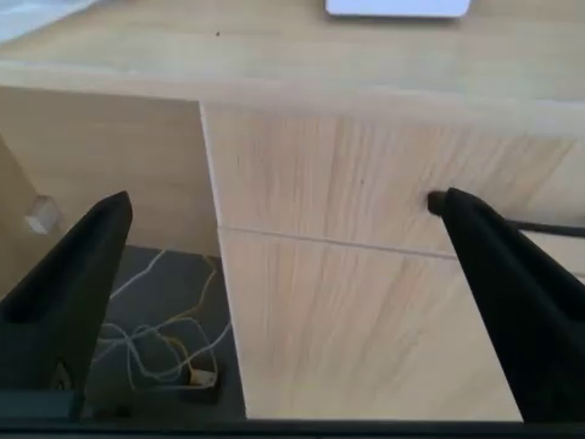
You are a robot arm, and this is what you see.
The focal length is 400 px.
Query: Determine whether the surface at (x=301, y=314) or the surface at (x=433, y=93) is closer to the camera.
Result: surface at (x=433, y=93)
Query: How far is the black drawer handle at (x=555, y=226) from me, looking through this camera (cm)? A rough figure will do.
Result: 30
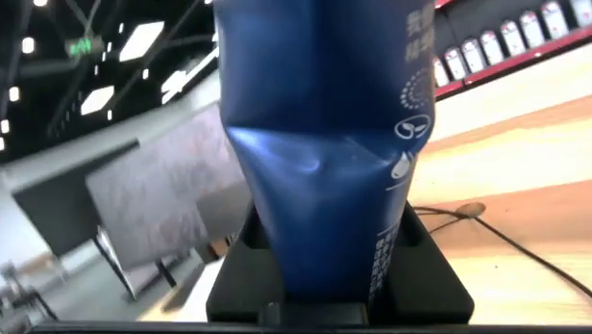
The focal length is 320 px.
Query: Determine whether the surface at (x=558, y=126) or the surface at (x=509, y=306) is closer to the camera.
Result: surface at (x=509, y=306)
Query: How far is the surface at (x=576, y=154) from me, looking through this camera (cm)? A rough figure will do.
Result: 43
